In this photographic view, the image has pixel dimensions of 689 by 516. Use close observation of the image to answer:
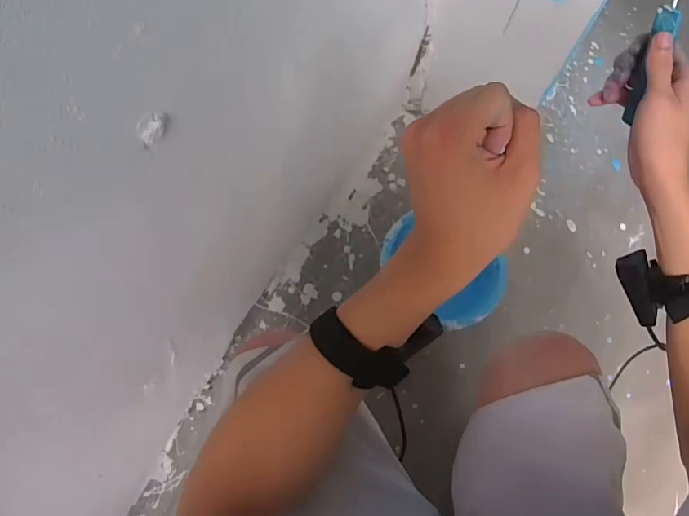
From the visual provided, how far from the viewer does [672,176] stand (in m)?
0.32

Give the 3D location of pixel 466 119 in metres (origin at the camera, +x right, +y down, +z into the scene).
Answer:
(0.063, -0.073, 0.251)

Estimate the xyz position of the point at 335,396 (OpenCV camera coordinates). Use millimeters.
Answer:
(-7, 86, 304)

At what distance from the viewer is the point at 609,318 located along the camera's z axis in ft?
2.58

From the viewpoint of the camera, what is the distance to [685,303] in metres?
0.34

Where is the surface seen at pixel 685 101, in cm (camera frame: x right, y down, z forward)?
(25.7, -12.1, 30.5)

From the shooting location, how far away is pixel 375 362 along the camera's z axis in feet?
0.98

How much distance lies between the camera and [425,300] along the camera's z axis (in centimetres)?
29.6

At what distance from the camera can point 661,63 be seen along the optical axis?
30.5 centimetres

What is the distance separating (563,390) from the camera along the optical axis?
30.4 cm

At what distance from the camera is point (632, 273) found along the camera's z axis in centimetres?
39.3

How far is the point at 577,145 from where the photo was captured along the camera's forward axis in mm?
881

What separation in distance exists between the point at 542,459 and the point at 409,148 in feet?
0.75

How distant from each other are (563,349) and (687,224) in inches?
5.54

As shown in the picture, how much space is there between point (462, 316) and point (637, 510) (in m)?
0.51
